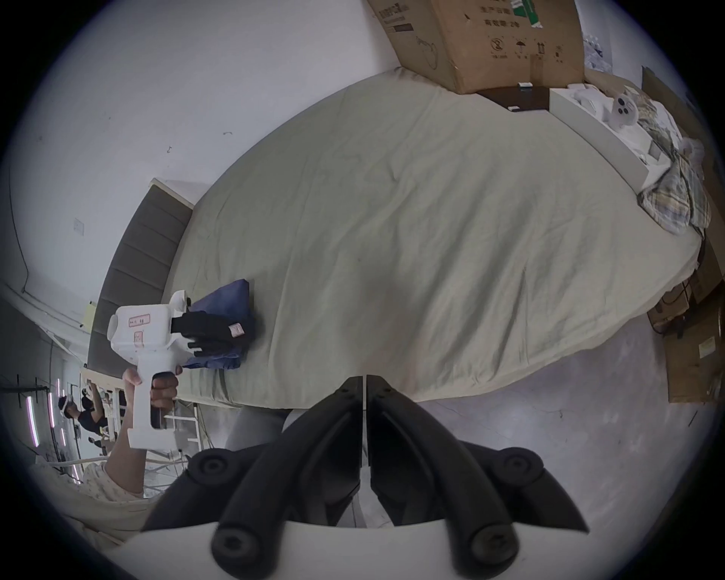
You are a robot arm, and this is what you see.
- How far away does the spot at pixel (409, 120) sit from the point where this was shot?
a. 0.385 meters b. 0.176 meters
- a
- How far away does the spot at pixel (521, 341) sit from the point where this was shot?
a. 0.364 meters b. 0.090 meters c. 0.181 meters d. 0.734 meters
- c
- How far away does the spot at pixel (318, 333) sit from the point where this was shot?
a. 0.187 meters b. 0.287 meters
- b
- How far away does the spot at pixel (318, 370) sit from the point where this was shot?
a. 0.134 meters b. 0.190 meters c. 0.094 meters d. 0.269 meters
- d
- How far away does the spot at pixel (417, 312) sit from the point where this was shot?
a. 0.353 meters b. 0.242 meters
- b
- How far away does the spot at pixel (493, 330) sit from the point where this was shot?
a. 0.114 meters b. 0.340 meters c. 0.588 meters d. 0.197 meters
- d
